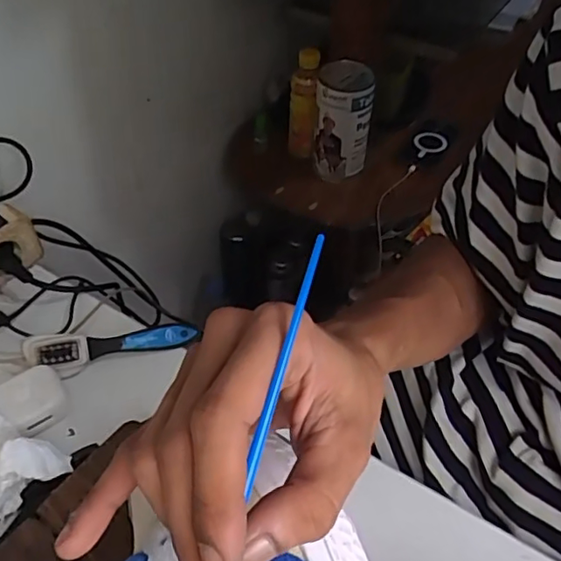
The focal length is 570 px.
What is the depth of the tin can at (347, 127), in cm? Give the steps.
Edge pixels: (347, 59), (342, 179)
Actual span across the line of sight ≈ 19.0 cm
Apparent span = √((347 − 342)² + (179 − 59)²) = 120 px
Depth = focal length × actual span / apparent span = 570 × 19.0 / 120 = 90.2 cm
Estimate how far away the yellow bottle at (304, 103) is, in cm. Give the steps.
Edge pixels: (307, 47), (299, 158)
Actual span across the line of sight ≈ 18.0 cm
Apparent span = √((307 − 299)² + (158 − 47)²) = 111 px
Depth = focal length × actual span / apparent span = 570 × 18.0 / 111 = 92.4 cm
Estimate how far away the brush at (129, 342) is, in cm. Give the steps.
Edge pixels: (22, 354), (197, 336)
Actual span across the line of sight ≈ 15.4 cm
Apparent span = √((197 − 22)² + (354 − 336)²) = 176 px
Depth = focal length × actual span / apparent span = 570 × 15.4 / 176 = 49.9 cm
